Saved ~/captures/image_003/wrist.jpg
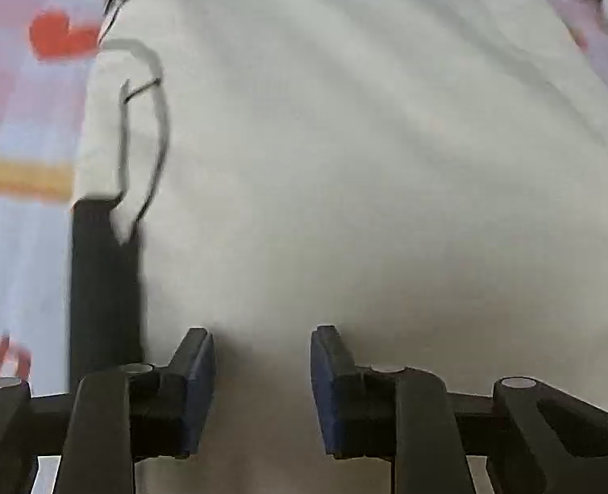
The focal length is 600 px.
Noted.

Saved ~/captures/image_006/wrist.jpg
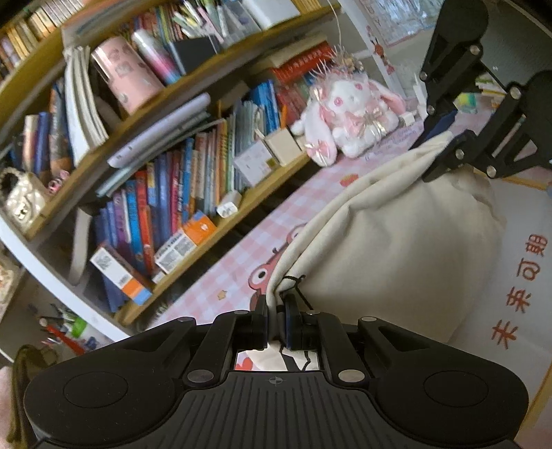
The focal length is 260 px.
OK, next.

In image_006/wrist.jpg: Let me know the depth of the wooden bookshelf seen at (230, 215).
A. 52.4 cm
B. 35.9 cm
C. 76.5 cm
A

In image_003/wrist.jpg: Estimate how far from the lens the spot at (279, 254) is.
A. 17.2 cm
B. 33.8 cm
A

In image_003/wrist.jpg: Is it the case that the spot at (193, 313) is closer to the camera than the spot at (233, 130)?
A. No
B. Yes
B

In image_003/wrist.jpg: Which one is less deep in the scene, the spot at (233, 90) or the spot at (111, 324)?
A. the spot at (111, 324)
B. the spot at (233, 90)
A

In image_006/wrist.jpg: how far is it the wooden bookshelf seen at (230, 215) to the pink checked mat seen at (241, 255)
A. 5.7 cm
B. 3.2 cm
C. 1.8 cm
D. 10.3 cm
D

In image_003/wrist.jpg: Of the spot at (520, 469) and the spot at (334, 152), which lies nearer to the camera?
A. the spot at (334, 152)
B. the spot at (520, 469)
B

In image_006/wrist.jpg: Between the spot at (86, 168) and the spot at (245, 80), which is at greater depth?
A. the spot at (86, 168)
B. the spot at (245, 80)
B

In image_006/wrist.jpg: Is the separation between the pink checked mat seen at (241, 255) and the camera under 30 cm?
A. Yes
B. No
B

